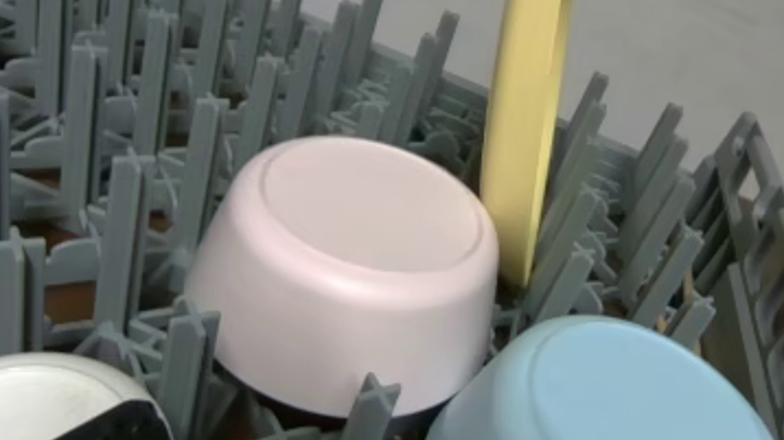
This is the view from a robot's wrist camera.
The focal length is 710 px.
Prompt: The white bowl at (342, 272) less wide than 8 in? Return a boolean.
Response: True

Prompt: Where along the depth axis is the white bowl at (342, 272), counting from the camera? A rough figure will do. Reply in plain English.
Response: It's roughly 9 in from the lens.

